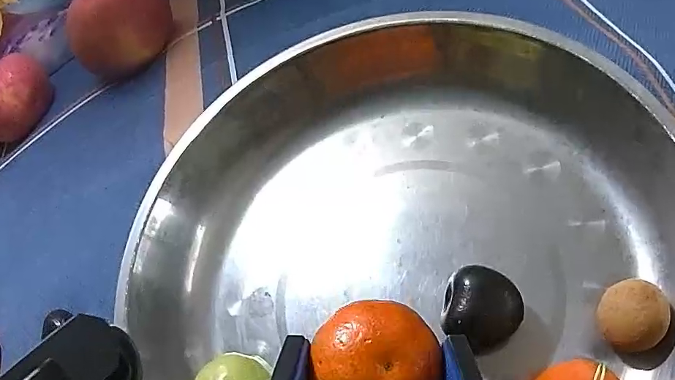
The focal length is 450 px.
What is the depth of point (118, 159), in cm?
23.6
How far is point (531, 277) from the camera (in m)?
0.165
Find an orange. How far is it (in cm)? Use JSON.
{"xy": [374, 356], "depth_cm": 11.0}
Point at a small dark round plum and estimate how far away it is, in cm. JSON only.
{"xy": [480, 303], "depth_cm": 14.3}
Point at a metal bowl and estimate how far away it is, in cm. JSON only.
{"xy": [399, 151], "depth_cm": 19.9}
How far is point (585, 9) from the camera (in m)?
0.212
